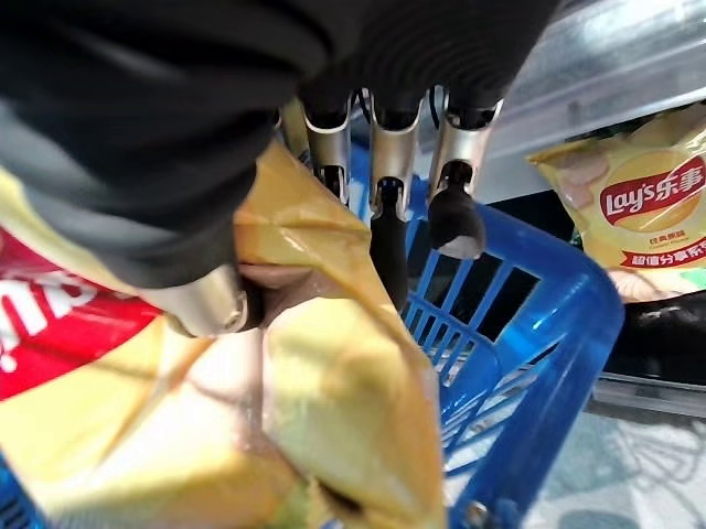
dist the spot at pixel (87, 262) to the spot at pixel (319, 175) in metres?
Answer: 0.088 m.
If you stretched a string from the spot at pixel (119, 504) straight to the spot at pixel (355, 88), how long would it be in metres?
Answer: 0.119 m.
is the spot at pixel (274, 328) closer than 0.04 m to the camera
(yes/no)
Answer: No.
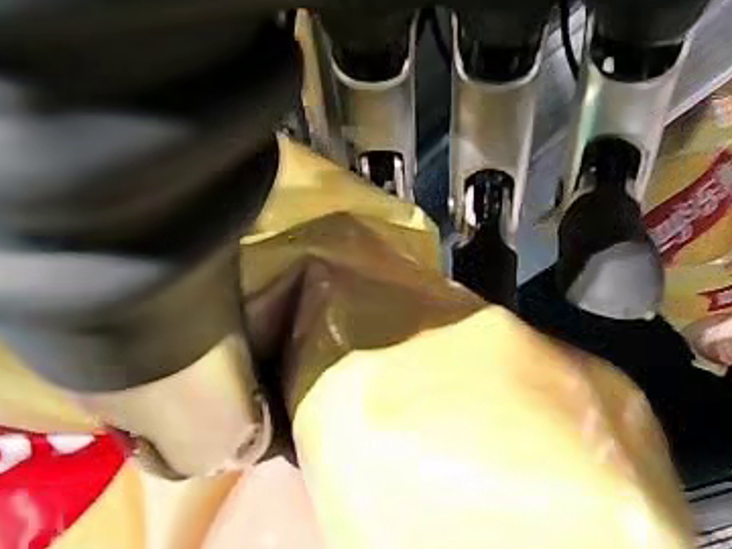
dist the spot at pixel (486, 1) to the spot at pixel (301, 381) in metres?
Answer: 0.047 m.
If you stretched a string from the spot at pixel (269, 245) straight to the spot at pixel (474, 419), how long would it be in metres?
Answer: 0.041 m.
is the spot at pixel (474, 419) closer than 0.11 m to the camera
(yes/no)
Answer: Yes.
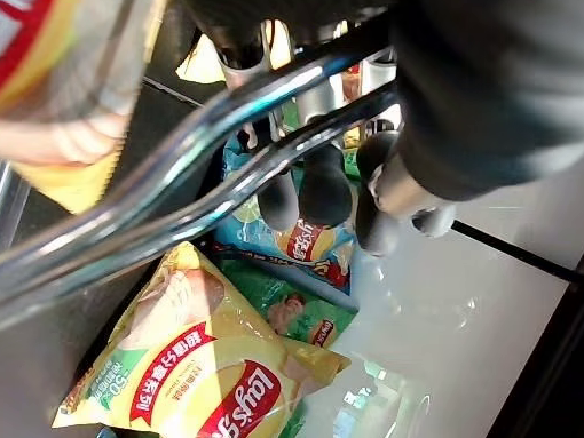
dist the spot at pixel (423, 416) to the spot at pixel (389, 355) in metres?
Answer: 0.083 m.
If you stretched a string from the spot at pixel (182, 135) straight to the spot at pixel (253, 71), how long would it be in metres?
Answer: 0.029 m.
is the spot at pixel (171, 225) closer than 0.2 m to the camera
(yes/no)
Answer: Yes.
